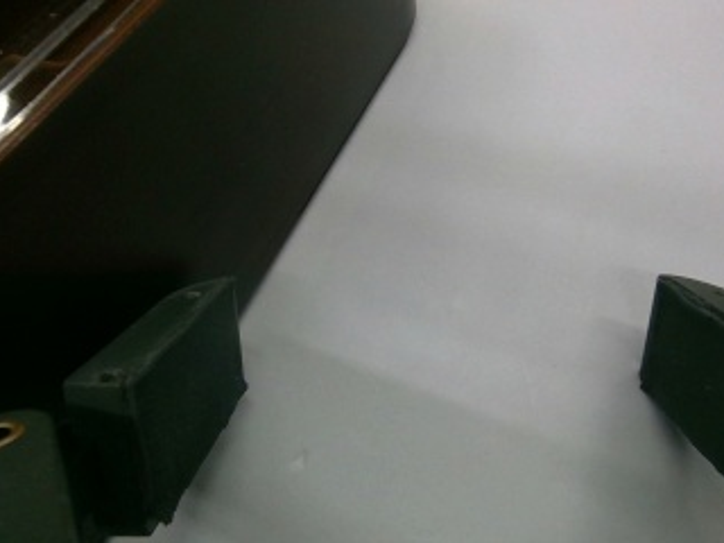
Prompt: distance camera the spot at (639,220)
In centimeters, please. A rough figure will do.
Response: 13 cm

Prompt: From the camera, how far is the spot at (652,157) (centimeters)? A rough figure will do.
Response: 14 cm

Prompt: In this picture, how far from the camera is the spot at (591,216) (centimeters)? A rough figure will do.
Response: 14 cm

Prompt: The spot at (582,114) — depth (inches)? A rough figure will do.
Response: 6 in

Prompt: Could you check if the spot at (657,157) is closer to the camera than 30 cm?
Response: Yes

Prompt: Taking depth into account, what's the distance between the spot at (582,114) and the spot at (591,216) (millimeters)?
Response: 41 mm

